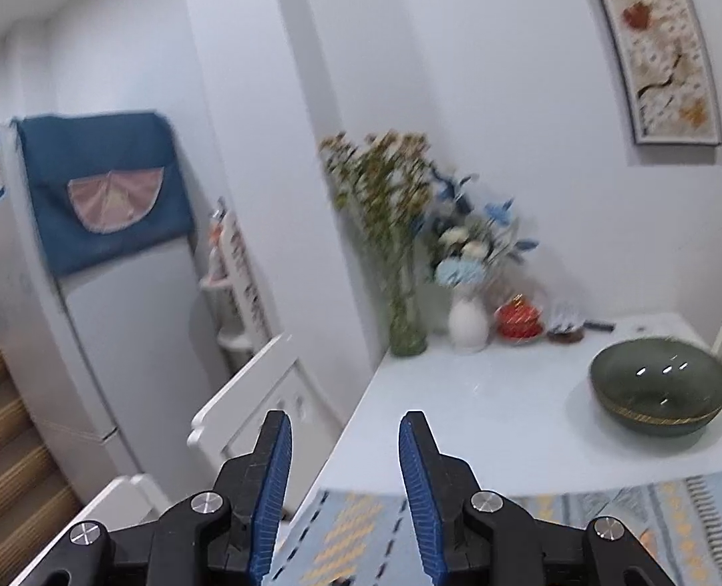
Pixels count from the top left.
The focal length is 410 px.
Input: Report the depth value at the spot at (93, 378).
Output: 83 cm
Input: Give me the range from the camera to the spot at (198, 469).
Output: 109 cm
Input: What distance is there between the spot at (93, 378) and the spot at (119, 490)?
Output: 54 cm
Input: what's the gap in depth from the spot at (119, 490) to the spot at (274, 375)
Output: 35 cm
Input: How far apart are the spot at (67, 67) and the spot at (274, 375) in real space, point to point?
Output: 148 cm
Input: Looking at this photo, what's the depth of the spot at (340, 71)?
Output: 91 cm
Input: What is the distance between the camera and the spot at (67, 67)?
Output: 112 cm
